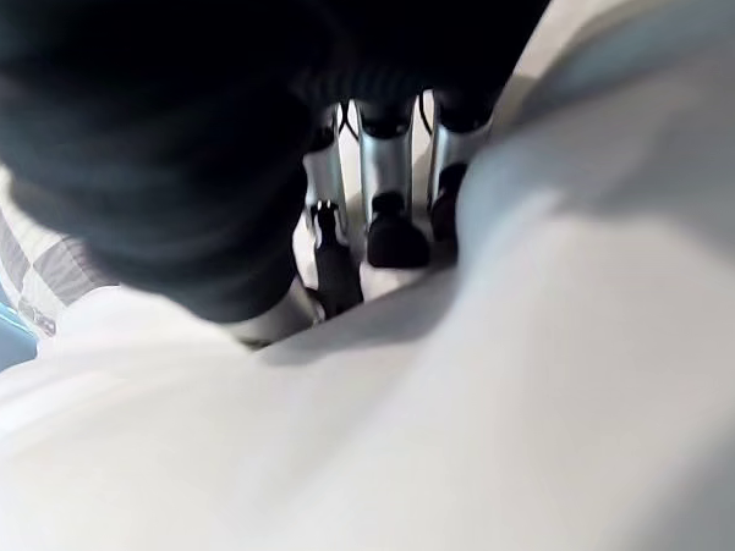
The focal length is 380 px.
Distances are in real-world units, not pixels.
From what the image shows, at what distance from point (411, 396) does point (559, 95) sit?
0.303ft

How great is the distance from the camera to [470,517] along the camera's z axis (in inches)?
2.58

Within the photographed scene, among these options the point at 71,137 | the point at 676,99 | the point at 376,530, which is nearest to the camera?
the point at 71,137

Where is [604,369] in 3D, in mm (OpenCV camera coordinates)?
(42, 17, 71)

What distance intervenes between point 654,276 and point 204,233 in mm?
83

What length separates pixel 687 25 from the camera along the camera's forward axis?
103mm

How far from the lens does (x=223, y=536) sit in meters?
0.085

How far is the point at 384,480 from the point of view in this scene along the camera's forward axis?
0.075 meters

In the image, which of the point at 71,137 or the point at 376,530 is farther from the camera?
the point at 376,530

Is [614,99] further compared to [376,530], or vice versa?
[614,99]

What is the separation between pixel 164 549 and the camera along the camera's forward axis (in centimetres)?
8.8

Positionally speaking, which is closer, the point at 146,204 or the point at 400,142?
the point at 146,204

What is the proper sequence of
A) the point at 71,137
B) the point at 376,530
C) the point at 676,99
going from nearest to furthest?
the point at 71,137 < the point at 376,530 < the point at 676,99

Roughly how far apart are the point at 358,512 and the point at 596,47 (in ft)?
0.451

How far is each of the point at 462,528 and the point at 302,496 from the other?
0.035 meters

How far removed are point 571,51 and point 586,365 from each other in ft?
0.326

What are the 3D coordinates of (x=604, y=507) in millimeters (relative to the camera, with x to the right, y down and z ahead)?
(37, 36, 60)

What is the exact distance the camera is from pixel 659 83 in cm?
9.7

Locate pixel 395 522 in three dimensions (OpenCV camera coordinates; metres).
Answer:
(0.005, 0.046, 0.070)

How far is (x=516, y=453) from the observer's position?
0.068 m

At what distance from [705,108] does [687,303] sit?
0.046 meters

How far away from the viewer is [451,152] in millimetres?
119

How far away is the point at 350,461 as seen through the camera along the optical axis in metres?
0.081
